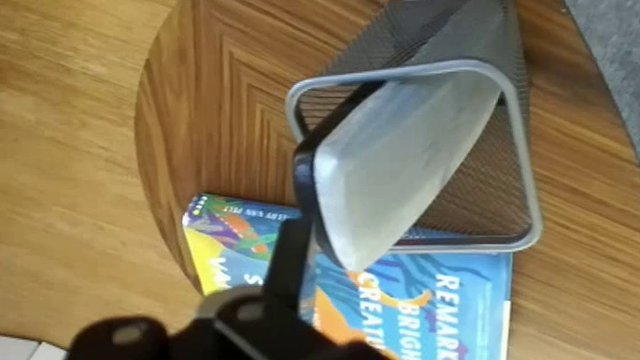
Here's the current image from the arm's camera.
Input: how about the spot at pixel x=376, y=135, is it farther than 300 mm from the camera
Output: no
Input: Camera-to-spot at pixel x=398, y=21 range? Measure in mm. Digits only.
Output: 320
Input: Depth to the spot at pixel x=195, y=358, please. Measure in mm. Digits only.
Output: 113
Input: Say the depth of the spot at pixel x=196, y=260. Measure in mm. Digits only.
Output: 522
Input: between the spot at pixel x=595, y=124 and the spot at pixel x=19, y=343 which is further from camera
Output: spot at pixel x=19, y=343
